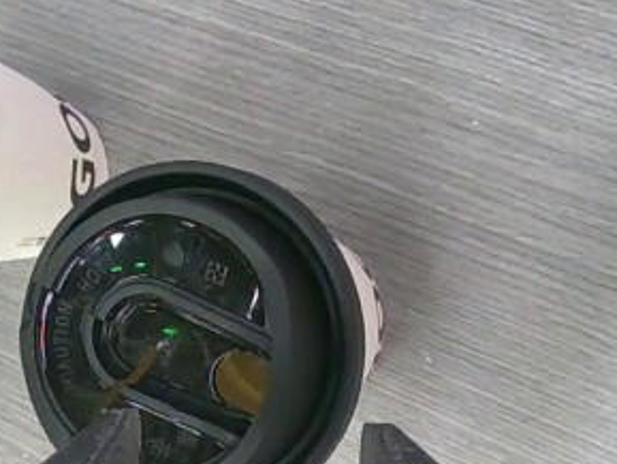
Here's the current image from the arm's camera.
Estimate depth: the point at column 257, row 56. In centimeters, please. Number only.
31.6
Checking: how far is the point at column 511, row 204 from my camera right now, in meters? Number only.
0.289
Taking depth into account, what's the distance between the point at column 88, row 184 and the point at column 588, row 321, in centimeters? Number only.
18.3
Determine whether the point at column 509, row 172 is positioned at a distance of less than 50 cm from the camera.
Yes.
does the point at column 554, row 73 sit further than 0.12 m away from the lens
Yes.
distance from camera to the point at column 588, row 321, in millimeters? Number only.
280
